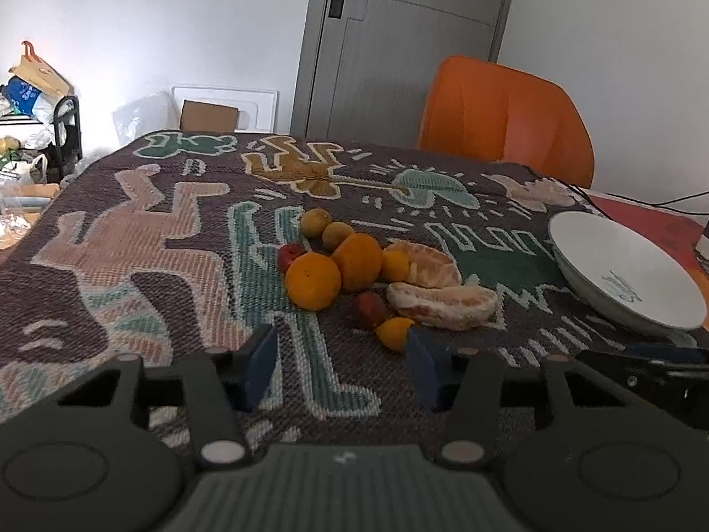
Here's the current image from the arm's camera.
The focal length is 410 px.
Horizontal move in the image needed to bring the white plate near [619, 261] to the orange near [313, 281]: left.
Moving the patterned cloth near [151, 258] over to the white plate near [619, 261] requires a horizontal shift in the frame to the right.
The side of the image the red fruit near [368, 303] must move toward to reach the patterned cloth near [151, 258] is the left.
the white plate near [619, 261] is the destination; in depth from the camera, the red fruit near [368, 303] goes farther
